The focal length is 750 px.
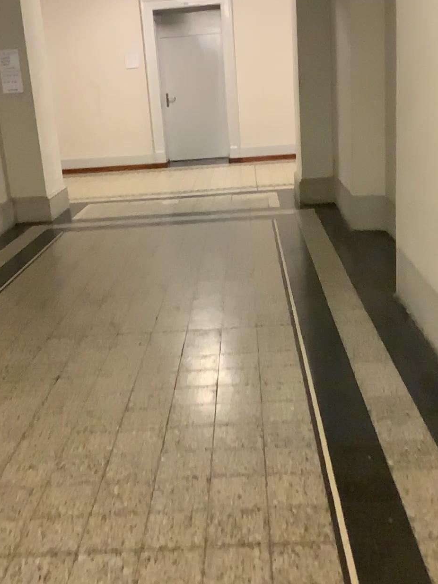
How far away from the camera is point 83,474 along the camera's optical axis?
2826 mm

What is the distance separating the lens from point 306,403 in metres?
3.28

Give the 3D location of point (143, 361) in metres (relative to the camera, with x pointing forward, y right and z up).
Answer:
(3.89, -0.39, -0.36)

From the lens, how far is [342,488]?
8.63 feet

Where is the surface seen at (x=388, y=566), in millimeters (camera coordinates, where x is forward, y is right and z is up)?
(2214, 488, -792)

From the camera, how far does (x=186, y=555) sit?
7.61 ft

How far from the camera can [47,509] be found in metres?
2.62

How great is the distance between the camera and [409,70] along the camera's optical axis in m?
3.94

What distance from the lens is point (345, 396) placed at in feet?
10.9

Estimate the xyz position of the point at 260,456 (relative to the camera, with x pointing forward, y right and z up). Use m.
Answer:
(2.87, 0.16, -0.62)

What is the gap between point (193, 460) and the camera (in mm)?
2878

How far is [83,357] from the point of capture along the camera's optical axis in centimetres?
400
